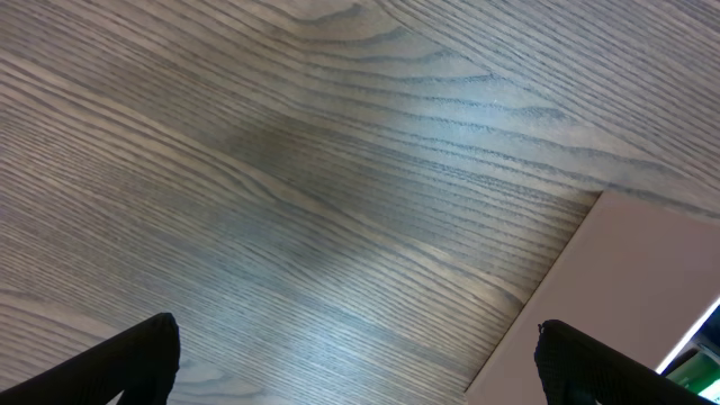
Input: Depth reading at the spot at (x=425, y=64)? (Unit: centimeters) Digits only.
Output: 22.7
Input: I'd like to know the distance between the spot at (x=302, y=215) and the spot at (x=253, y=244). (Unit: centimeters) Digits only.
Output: 4.1
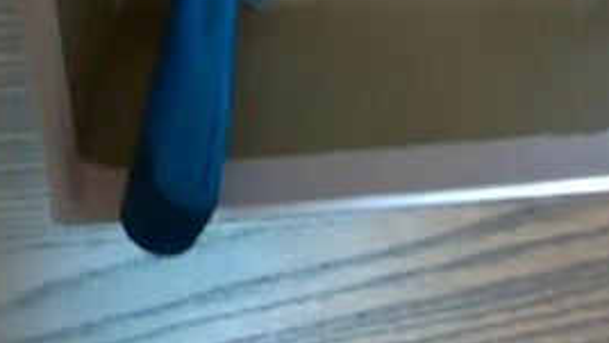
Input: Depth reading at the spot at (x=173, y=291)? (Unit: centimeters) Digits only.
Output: 22.4
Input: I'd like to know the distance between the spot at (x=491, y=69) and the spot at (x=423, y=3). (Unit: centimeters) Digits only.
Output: 4.8
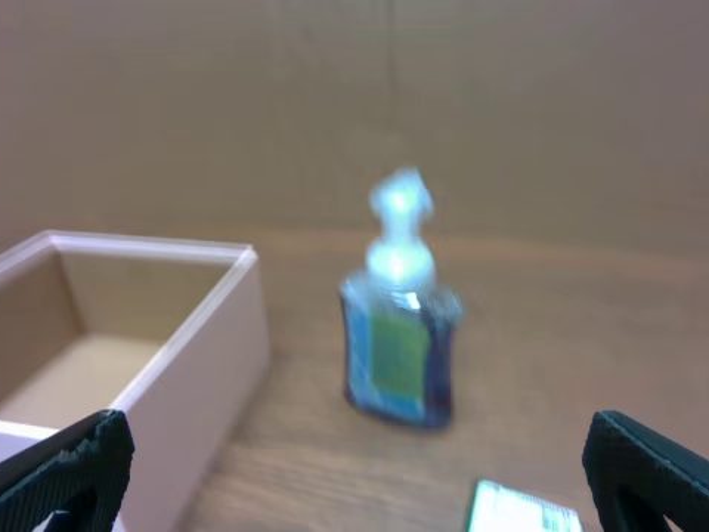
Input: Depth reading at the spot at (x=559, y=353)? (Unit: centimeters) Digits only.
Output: 41.1
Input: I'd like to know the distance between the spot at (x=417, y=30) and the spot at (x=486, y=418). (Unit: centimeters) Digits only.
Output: 41.1
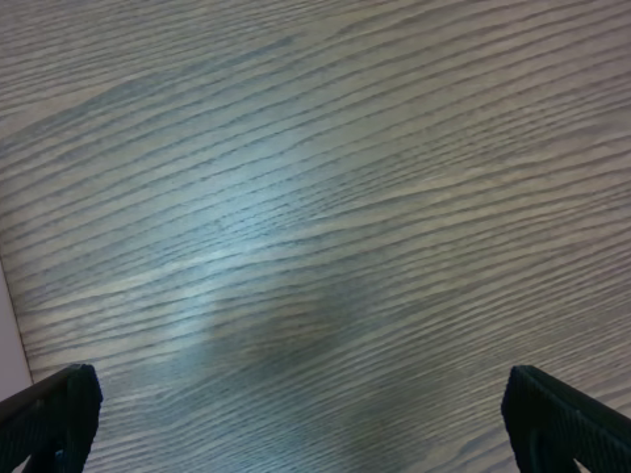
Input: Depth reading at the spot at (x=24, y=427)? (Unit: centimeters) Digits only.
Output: 7.1
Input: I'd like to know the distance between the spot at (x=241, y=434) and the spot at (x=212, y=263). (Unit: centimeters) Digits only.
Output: 10.6
